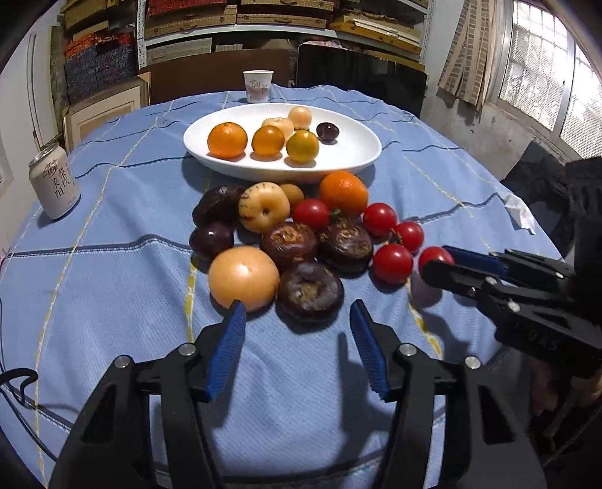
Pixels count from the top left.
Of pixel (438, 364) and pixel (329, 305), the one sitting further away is pixel (329, 305).
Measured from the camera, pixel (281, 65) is 40.9 inches away.
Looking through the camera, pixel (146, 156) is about 10.8 inches away.
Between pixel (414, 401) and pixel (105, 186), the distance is 13.8 inches.
